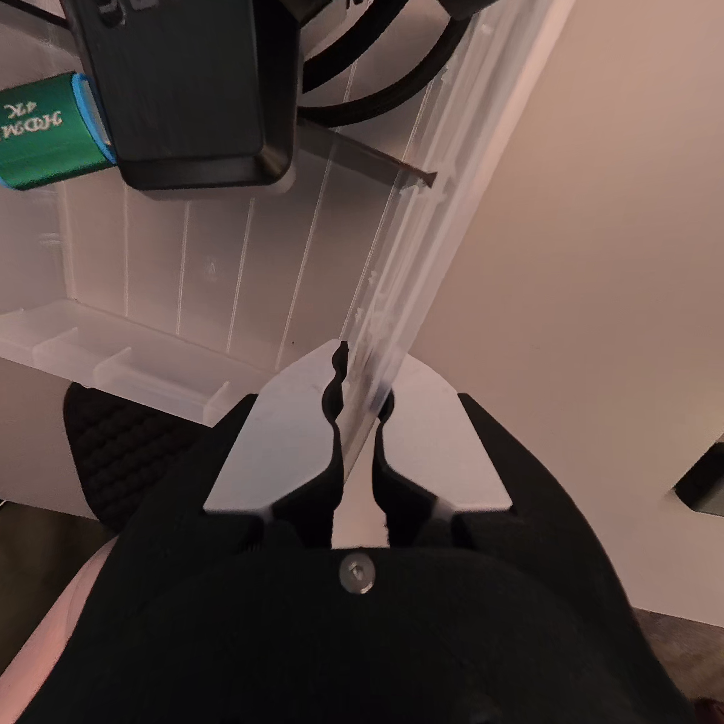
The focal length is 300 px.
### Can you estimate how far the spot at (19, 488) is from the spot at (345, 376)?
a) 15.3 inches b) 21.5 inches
a

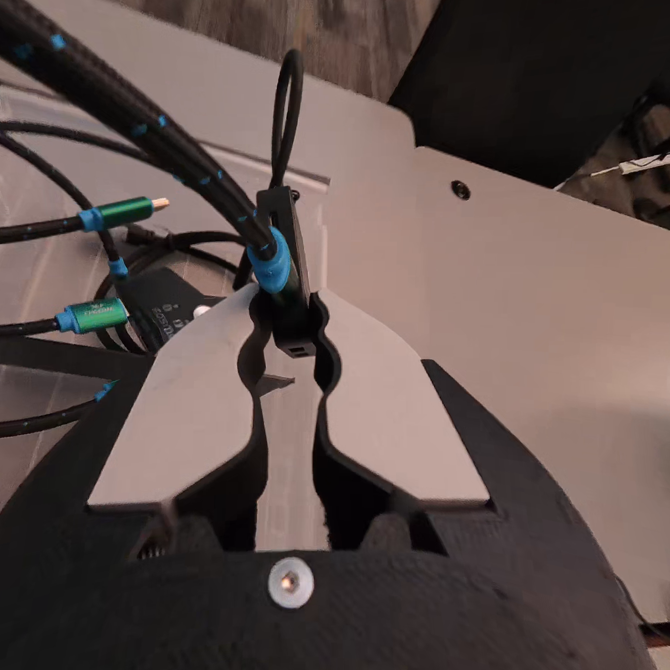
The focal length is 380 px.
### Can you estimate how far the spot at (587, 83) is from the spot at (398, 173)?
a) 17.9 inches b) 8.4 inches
a

